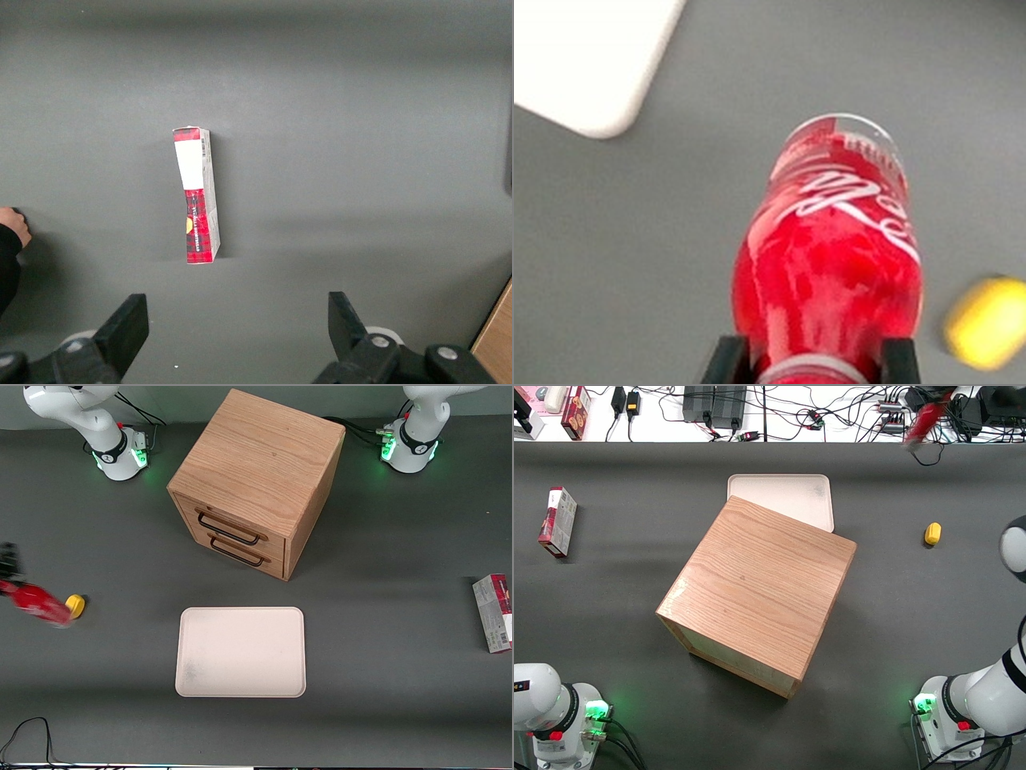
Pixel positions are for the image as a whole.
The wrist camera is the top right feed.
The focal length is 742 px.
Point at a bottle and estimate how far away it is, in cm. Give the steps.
Location: (827, 250)
Endpoints: (743, 335), (912, 335)
Span in pixels = 912 - 743 = 169 px
Actual span ~ 3.4 cm
Depth = focal length * actual span / span in pixels = 742 * 3.4 / 169 = 14.9 cm
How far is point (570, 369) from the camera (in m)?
0.64
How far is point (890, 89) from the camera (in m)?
0.62
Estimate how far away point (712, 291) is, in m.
0.64
